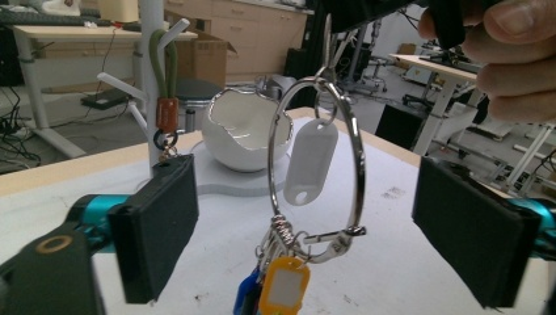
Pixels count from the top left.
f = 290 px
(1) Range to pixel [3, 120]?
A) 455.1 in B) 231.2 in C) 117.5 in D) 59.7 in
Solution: D
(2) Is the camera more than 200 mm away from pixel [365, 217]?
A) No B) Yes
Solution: B
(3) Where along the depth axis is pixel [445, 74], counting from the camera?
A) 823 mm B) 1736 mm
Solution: B
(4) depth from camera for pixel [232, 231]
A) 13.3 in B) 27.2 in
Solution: A
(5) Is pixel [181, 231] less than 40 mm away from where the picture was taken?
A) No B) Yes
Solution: A
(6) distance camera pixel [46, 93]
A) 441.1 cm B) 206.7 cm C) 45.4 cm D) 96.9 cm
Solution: B
